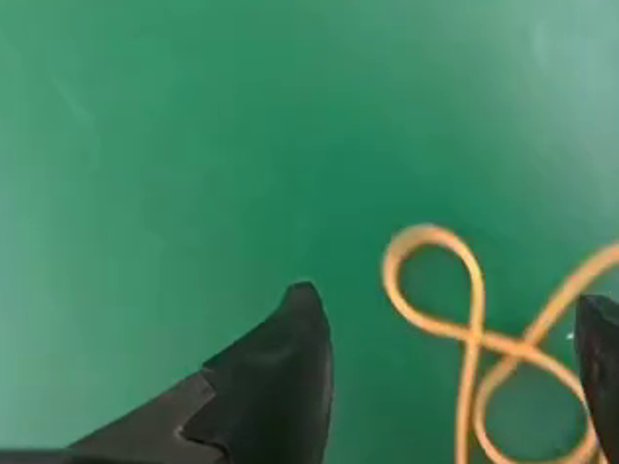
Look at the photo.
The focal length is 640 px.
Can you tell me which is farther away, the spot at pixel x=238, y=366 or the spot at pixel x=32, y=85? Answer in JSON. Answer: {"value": "spot at pixel x=32, y=85"}
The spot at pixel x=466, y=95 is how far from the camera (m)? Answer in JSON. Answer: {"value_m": 0.140}
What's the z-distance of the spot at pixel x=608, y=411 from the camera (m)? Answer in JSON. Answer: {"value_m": 0.089}
